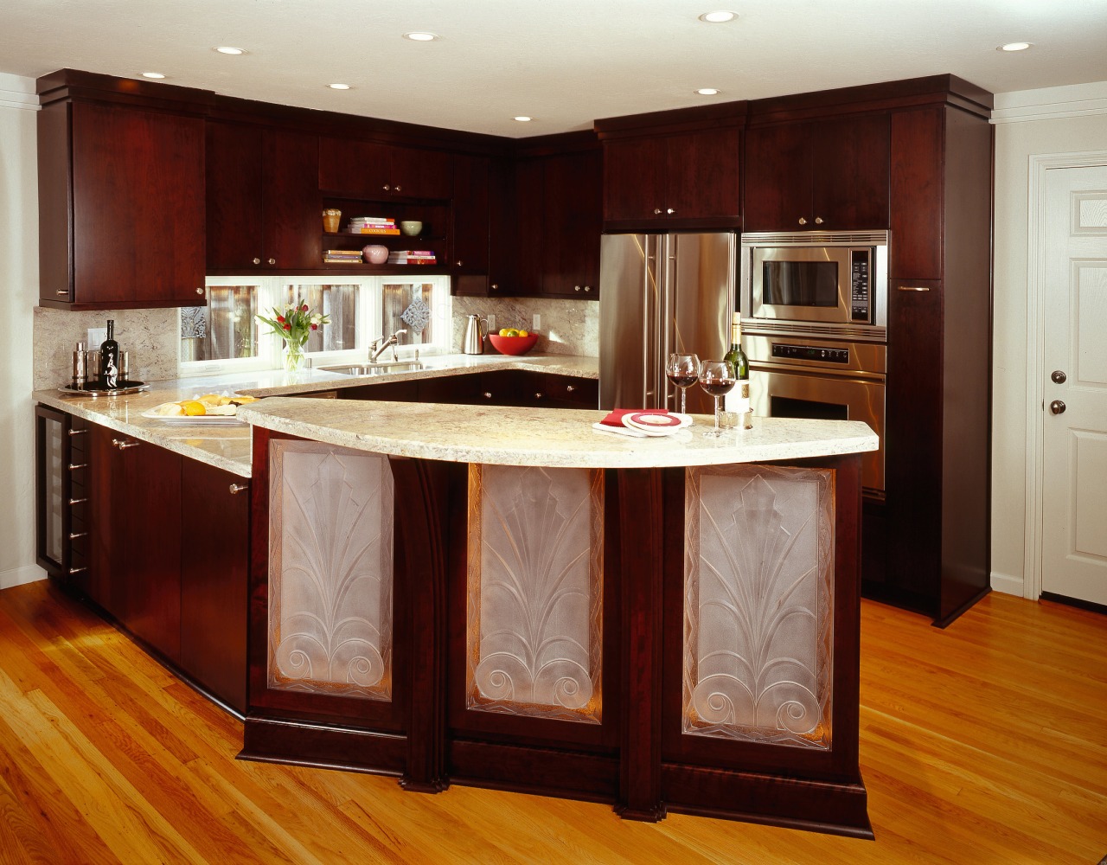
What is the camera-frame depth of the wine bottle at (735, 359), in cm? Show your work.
Edges: (738, 312), (738, 418)
Physical size across the line of sight ≈ 29.0 cm
Apparent size = 418 - 312 = 106 px
Focal length ≈ 980 px
Distance from the camera = focal length × physical size / apparent size = 980 × 29.0 / 106 = 268.1 cm
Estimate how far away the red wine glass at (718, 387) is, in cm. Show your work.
Edges: (703, 361), (719, 432)
Physical size across the line of sight ≈ 19.2 cm
Apparent size = √((719 - 703)² + (432 - 361)²) = 73 px
Distance from the camera = focal length × physical size / apparent size = 980 × 19.2 / 73 = 257.8 cm
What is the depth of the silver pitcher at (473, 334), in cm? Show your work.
Edges: (477, 314), (472, 355)
Physical size across the line of sight ≈ 26.6 cm
Apparent size = √((477 - 472)² + (355 - 314)²) = 41 px
Distance from the camera = focal length × physical size / apparent size = 980 × 26.6 / 41 = 635.8 cm
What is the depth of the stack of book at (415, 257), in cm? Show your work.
Edges: (387, 257), (436, 257)
Physical size across the line of sight ≈ 29.2 cm
Apparent size = 436 - 387 = 49 px
Distance from the camera = focal length × physical size / apparent size = 980 × 29.2 / 49 = 584.0 cm
